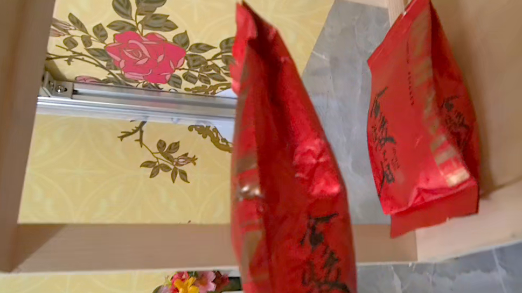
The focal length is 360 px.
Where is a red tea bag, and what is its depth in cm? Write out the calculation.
Location: (423, 134)
Opposite edges: (401, 17), (437, 223)
Size in the image = √((437 − 401)² + (223 − 17)²) = 209 px
Real size ≈ 10.3 cm
Distance from the camera = focal length × real size / size in the image = 360 × 10.3 / 209 = 17.7 cm
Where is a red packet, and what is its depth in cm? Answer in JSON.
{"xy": [290, 210], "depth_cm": 9.3}
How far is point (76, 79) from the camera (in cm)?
59.7
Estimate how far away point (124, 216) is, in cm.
60.3
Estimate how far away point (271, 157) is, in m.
0.097
